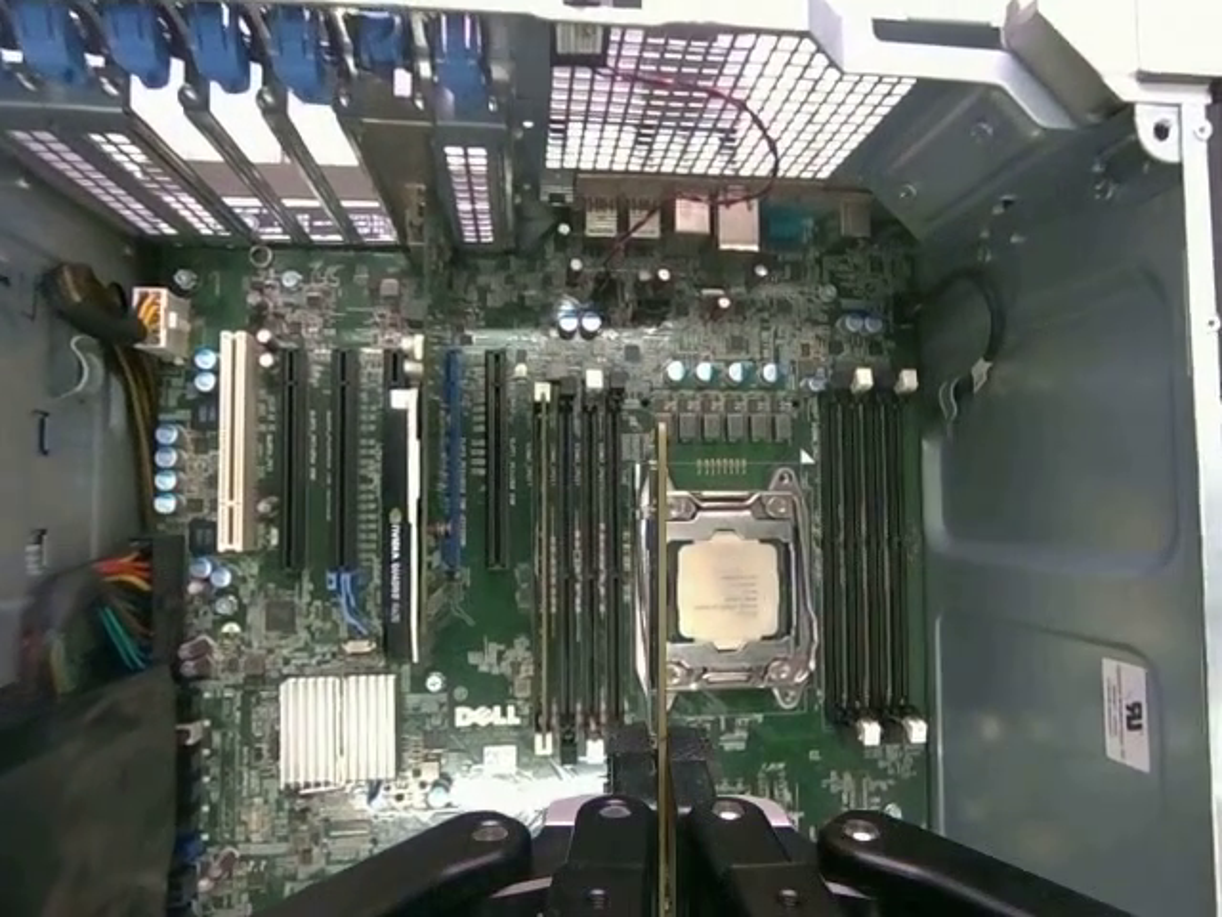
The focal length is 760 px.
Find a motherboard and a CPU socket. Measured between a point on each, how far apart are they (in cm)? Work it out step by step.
Motherboard: at (430, 449), depth: about 25.1 cm
CPU socket: at (736, 597), depth: about 31.7 cm
Difference in the image plane: about 12.7 cm
Depth difference = 31.7 - 25.1 = 6.6 cm
Distance = sqrt(difference in the image plane^2 + depth difference^2) = sqrt(12.7^2 + 6.6^2) = 14.3 cm
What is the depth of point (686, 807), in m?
0.125
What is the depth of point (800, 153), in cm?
27.5
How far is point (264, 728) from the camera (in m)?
0.301
